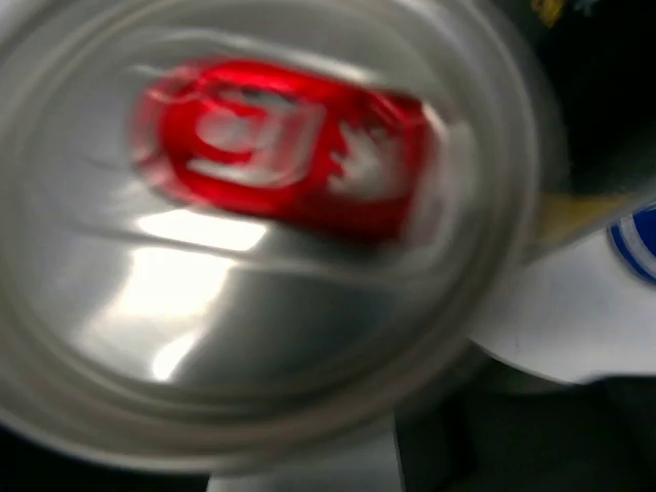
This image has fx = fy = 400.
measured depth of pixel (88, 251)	162 millimeters
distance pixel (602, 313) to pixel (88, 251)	220 millimeters
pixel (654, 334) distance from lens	174 millimeters
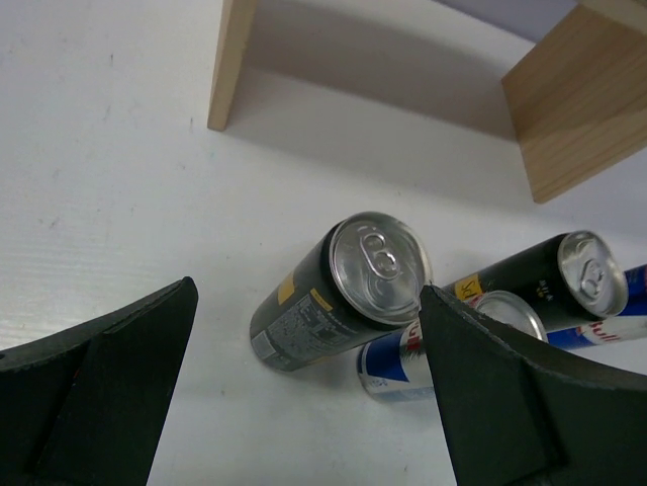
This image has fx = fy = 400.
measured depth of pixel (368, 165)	397 millimeters
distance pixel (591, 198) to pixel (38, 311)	616 millimeters
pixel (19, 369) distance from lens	67 millimeters
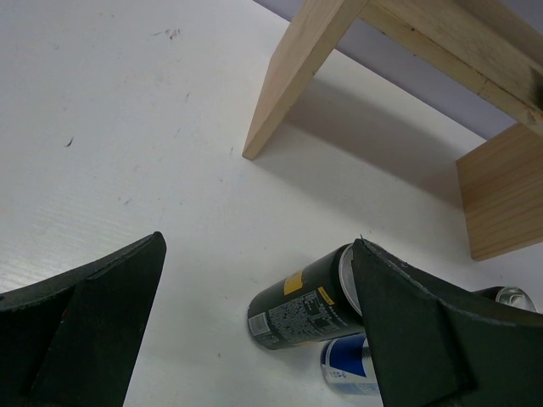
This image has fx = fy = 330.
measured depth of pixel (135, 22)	417 millimeters
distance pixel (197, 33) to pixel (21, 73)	223 millimeters
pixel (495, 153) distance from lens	533 millimeters
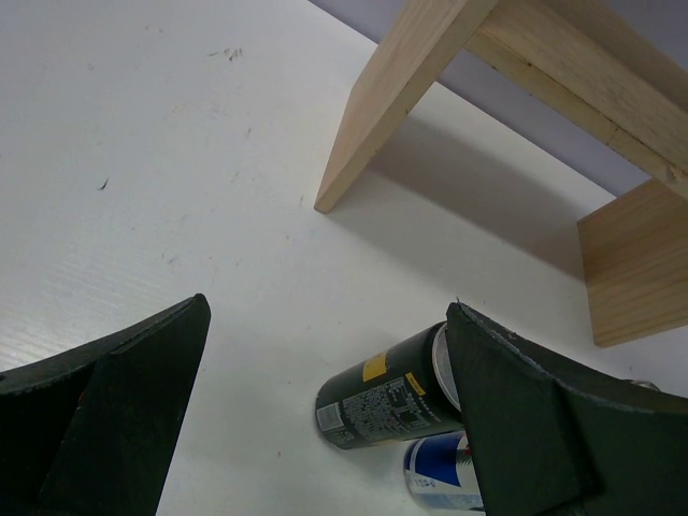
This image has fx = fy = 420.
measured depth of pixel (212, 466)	276 millimeters
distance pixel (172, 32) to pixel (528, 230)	476 millimeters
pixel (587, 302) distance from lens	541 millimeters
